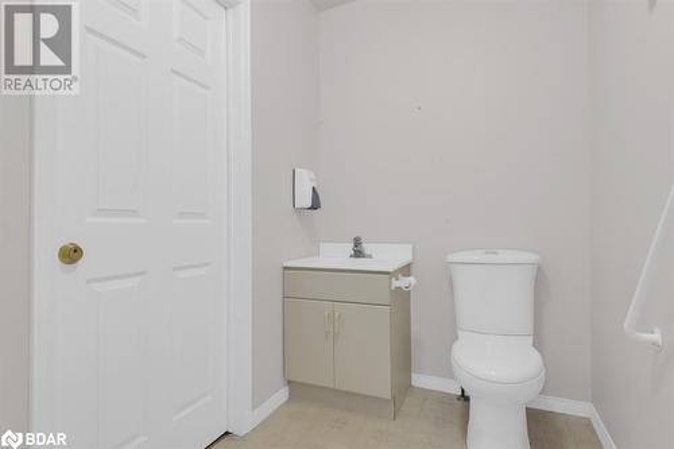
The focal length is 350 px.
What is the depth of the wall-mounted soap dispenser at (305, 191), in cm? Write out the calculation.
Edge pixels: (306, 168), (306, 210)
Actual size ≈ 25.1 cm
Size in the image = 210 - 168 = 42 px
Distance = focal length × actual size / size in the image = 350 × 25.1 / 42 = 209.2 cm
